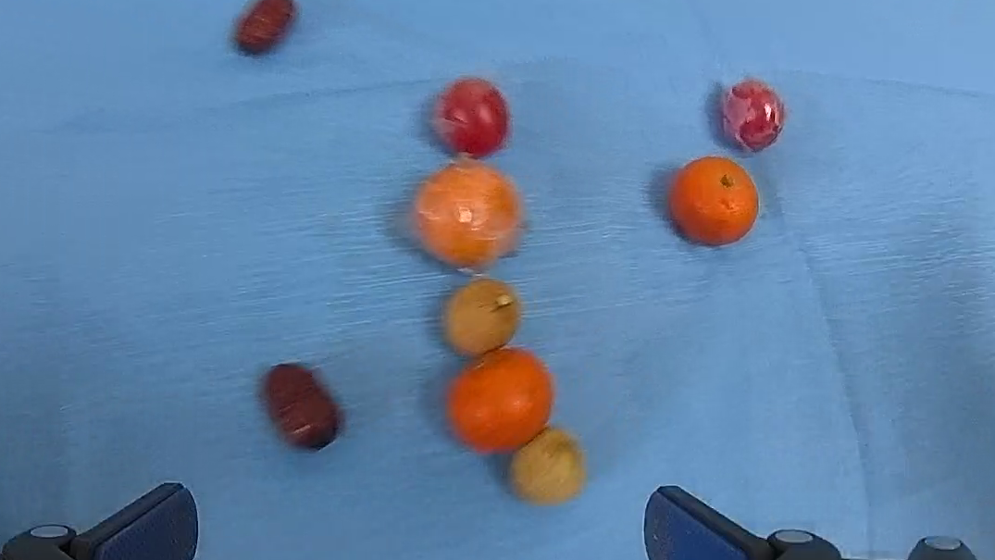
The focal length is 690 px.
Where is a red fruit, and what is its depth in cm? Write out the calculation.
Position in the image: (473, 118)
Edges: (442, 141), (502, 94)
Apparent span = √((502 - 442)² + (141 - 94)²) = 76 px
True span ≈ 3.0 cm
Depth = focal length × true span / apparent span = 690 × 3.0 / 76 = 27.2 cm
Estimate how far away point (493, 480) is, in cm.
23.4
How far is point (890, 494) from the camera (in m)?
0.239
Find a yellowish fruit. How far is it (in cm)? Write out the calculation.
Position in the image: (550, 473)
Edges: (517, 494), (580, 447)
Apparent span = √((580 - 517)² + (494 - 447)²) = 79 px
True span ≈ 2.6 cm
Depth = focal length × true span / apparent span = 690 × 2.6 / 79 = 22.7 cm
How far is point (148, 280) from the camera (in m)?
0.249
